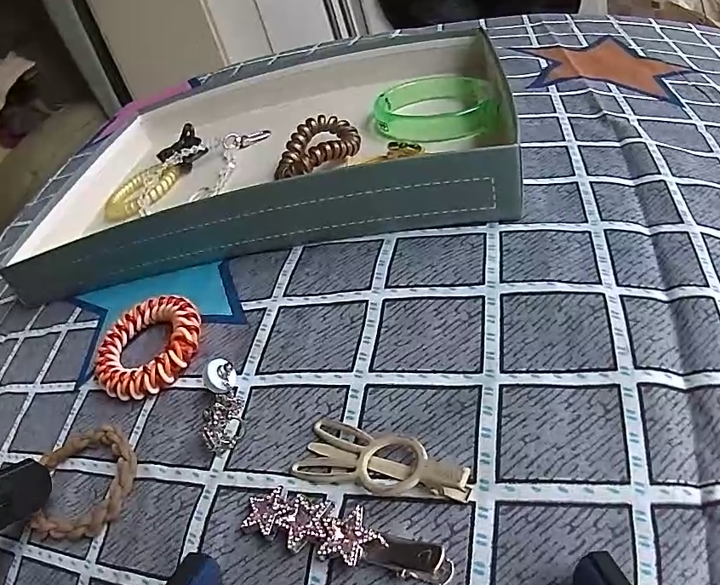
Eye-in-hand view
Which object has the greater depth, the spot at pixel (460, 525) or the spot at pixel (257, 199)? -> spot at pixel (257, 199)
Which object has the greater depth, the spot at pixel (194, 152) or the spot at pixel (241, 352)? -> spot at pixel (194, 152)
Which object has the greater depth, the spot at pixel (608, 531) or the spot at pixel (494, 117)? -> spot at pixel (494, 117)
